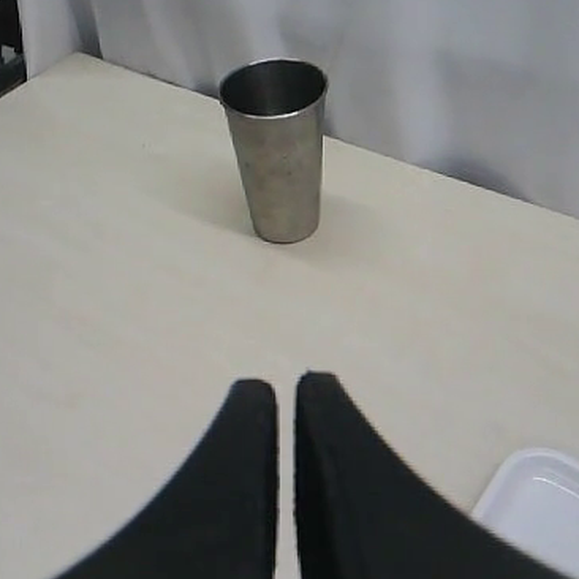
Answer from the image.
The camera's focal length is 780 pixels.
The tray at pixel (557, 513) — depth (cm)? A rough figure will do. The depth of the tray at pixel (557, 513) is 50 cm.
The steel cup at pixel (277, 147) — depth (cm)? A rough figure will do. The depth of the steel cup at pixel (277, 147) is 64 cm.
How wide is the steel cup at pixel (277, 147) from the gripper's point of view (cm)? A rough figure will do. The width of the steel cup at pixel (277, 147) is 7 cm.
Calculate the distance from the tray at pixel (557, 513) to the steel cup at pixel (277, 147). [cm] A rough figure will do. The real-world distance between the tray at pixel (557, 513) and the steel cup at pixel (277, 147) is approximately 33 cm.
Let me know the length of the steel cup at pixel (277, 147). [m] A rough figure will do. The overall length of the steel cup at pixel (277, 147) works out to 0.16 m.
